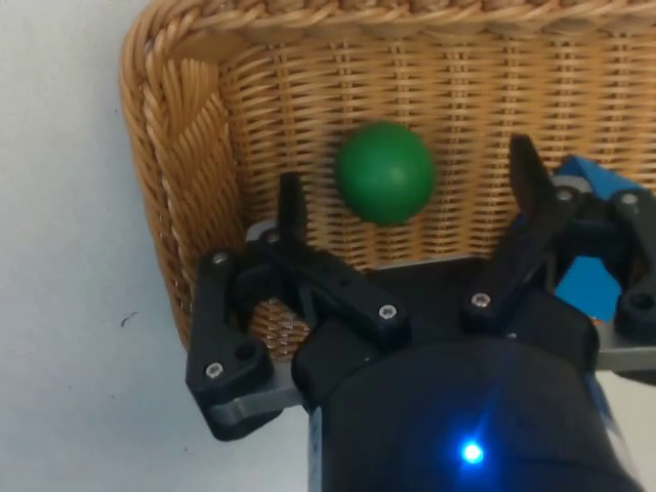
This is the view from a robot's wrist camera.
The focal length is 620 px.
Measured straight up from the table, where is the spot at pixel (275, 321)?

Its height is 0.034 m.

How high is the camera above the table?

It's 0.274 m up.

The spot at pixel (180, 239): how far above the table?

Its height is 0.065 m.

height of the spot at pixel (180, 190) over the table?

Its height is 0.060 m.

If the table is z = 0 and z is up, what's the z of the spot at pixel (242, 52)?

Its height is 0.015 m.

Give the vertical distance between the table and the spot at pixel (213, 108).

Its height is 0.023 m.

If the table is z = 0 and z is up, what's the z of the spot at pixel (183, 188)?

It's 0.057 m up.

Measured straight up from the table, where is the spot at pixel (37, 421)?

It's 0.000 m up.

